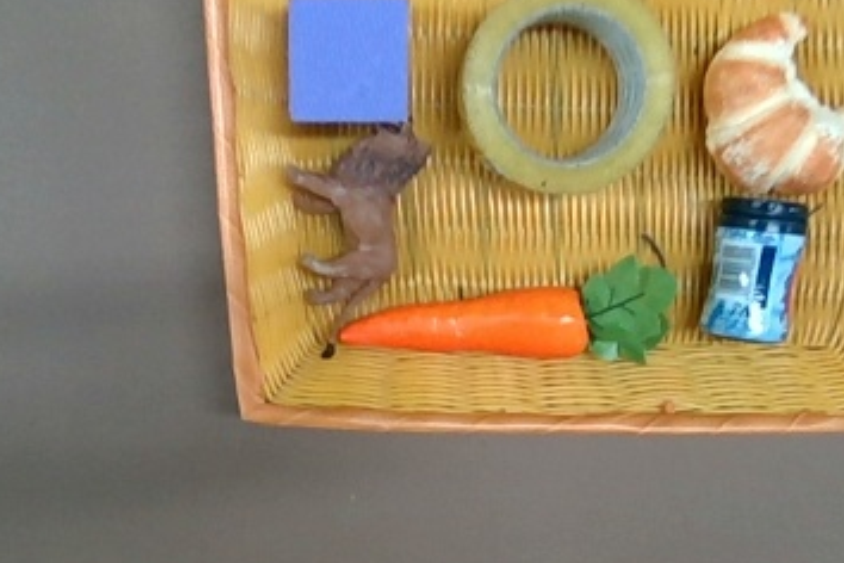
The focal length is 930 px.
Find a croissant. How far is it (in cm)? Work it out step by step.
Pixel: (776, 139)
Endpoints: (722, 48), (833, 179)
Span in the image = sqrt((833 - 722)^2 + (179 - 48)^2) = 172 px
Real span ≈ 9.2 cm
Depth = focal length * real span / span in the image = 930 * 9.2 / 172 = 49.7 cm
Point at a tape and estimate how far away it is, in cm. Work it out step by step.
Pixel: (590, 5)
Endpoints: (461, 84), (673, 84)
Span in the image = 673 - 461 = 212 px
Real span ≈ 11.0 cm
Depth = focal length * real span / span in the image = 930 * 11.0 / 212 = 48.3 cm
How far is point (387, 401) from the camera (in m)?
0.508
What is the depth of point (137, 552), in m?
0.582
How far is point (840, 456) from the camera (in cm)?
57.2
